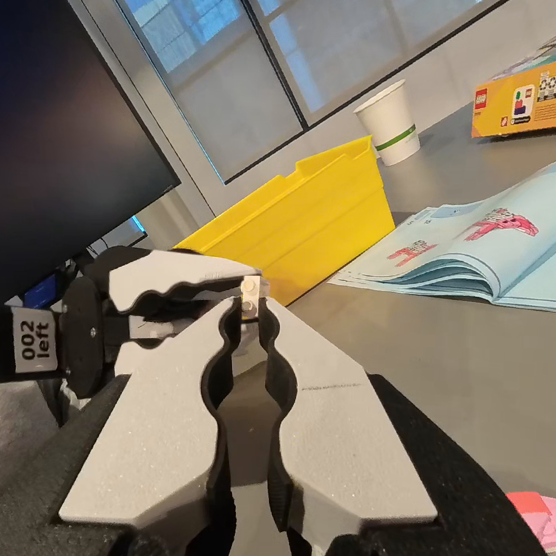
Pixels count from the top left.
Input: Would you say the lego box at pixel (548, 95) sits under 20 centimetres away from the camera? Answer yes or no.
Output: no
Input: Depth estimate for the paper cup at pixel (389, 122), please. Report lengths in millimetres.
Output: approx. 695 millimetres
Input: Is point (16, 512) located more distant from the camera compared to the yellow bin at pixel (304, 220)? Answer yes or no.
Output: no
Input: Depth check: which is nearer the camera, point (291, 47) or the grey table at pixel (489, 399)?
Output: the grey table at pixel (489, 399)
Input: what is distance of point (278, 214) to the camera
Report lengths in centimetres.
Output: approx. 39.6 centimetres
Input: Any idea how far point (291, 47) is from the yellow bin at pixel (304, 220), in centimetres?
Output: approx. 283.2 centimetres
